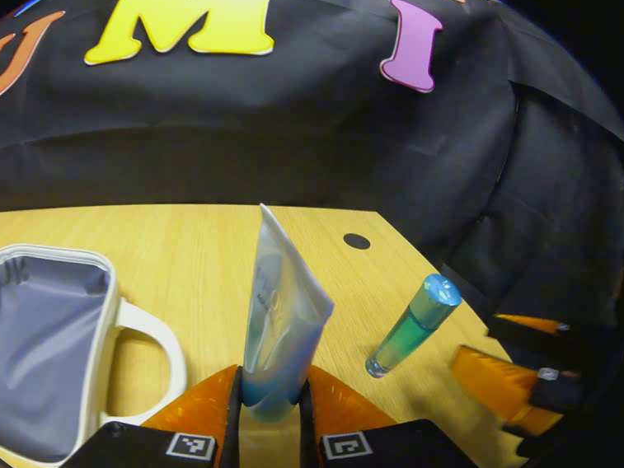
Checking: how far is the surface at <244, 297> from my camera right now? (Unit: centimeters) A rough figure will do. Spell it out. thirty-one centimetres
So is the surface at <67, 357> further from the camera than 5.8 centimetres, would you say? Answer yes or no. yes
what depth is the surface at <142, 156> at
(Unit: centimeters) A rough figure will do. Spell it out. thirty-eight centimetres
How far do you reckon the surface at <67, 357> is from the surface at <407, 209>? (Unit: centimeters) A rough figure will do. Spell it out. seventy-three centimetres
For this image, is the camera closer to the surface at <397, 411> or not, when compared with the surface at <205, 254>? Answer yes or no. yes
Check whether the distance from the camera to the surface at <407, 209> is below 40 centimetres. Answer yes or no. no
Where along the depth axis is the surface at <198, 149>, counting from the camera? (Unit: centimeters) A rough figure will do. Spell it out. forty-one centimetres
